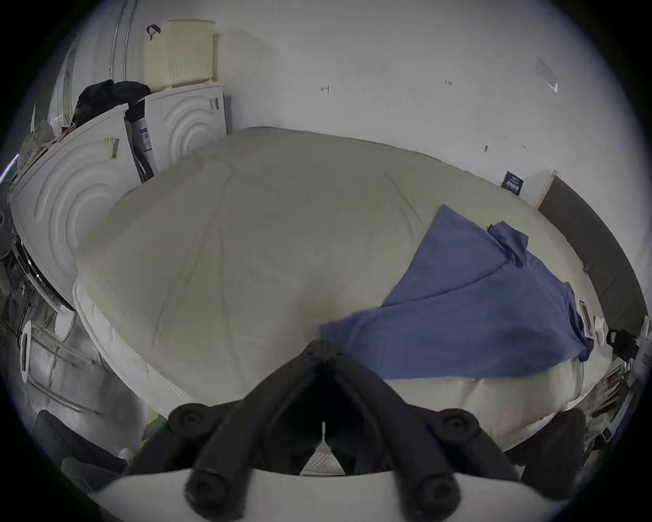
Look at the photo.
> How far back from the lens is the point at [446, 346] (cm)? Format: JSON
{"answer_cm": 20.2}
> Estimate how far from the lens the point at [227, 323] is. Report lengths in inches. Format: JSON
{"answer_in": 8.1}
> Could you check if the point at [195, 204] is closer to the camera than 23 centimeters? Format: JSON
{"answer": false}
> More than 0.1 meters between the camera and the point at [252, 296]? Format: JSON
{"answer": true}
